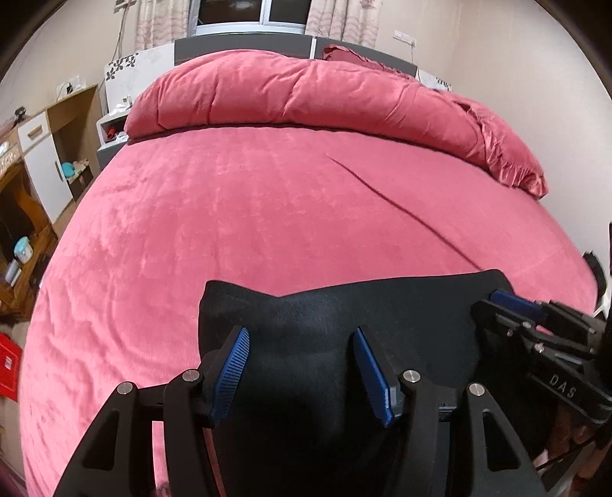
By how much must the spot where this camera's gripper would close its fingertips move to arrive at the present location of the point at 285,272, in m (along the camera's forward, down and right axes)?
(0.092, -0.029, -0.014)

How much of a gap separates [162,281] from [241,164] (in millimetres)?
237

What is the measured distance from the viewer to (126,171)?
34.2cm

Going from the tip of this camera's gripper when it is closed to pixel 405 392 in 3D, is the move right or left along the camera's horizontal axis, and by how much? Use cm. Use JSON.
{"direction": "right", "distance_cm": 3.6}

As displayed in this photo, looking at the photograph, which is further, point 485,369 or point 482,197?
point 482,197

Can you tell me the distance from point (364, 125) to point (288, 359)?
600 mm

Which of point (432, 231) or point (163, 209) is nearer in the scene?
point (163, 209)

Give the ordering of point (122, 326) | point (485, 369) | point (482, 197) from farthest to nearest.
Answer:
point (482, 197)
point (122, 326)
point (485, 369)

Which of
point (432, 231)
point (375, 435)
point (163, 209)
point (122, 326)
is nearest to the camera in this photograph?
point (375, 435)

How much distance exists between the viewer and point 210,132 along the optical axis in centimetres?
45.2

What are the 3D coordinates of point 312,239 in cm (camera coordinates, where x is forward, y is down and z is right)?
(25.5, -2.9, 1.3)

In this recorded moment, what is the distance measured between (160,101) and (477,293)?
660mm

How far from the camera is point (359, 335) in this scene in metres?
0.11

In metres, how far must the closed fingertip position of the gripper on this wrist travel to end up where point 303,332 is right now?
0.007

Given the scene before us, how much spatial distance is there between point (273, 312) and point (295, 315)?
0.041 feet

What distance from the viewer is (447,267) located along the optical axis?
9.96 inches

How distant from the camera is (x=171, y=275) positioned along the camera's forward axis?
8.13 inches

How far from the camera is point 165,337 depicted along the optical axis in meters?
0.17

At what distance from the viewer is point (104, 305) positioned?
0.17 metres

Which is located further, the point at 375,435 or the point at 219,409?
the point at 375,435

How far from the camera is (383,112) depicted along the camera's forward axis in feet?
1.59

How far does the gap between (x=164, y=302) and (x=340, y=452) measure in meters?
0.18

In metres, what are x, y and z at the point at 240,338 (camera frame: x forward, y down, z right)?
(0.104, 0.034, -0.028)

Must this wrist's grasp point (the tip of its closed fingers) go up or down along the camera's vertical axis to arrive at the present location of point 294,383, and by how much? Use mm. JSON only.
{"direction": "down", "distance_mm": 25}

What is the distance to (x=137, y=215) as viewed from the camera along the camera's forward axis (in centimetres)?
25.8

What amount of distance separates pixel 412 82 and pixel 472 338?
2.706 ft

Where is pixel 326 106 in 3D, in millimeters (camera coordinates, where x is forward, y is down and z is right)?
(463, -380, 60)
